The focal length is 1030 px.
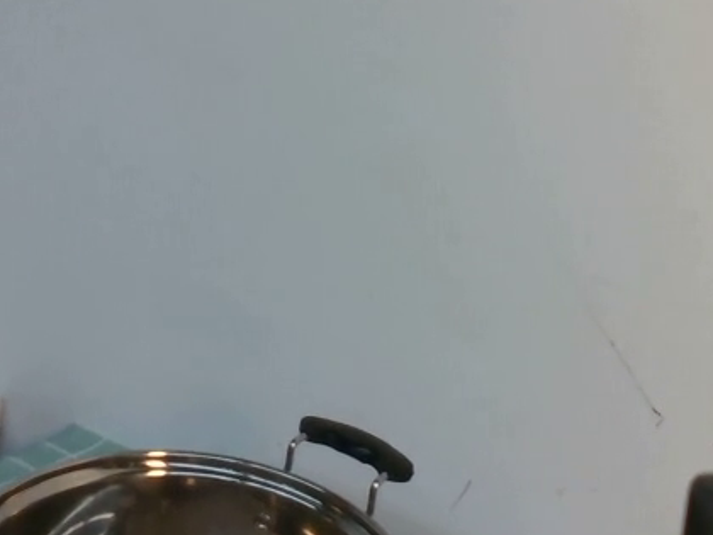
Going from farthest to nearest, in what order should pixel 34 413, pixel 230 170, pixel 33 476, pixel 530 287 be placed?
pixel 34 413
pixel 230 170
pixel 530 287
pixel 33 476

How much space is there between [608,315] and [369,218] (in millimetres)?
177

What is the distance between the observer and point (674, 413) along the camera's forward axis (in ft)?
2.10

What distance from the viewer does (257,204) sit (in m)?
0.76

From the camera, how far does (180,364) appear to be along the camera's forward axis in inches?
32.86

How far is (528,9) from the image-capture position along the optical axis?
24.56 inches

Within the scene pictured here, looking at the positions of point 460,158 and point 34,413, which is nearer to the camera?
point 460,158

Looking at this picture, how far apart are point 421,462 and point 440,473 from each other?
15 mm

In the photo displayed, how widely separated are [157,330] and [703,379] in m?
0.43

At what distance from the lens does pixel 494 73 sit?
25.38 inches

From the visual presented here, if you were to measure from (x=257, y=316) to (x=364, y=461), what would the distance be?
0.20 m

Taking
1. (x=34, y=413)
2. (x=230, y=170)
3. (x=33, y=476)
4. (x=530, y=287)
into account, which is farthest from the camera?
(x=34, y=413)

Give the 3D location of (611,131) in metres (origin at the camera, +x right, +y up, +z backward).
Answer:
(0.151, 0.080, -0.612)

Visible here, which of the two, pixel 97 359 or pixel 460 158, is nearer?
pixel 460 158

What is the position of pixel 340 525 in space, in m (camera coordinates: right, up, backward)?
(-0.009, -0.151, -0.604)

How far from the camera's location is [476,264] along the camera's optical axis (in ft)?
2.24

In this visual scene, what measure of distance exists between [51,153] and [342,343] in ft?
0.97

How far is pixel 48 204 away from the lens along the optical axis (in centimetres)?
86.0

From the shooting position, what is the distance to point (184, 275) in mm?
811

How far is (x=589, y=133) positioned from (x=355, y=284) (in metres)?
0.20

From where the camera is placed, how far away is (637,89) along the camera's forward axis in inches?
23.56

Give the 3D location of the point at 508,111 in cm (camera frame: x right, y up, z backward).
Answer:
(9.5, 9.8, -64.6)
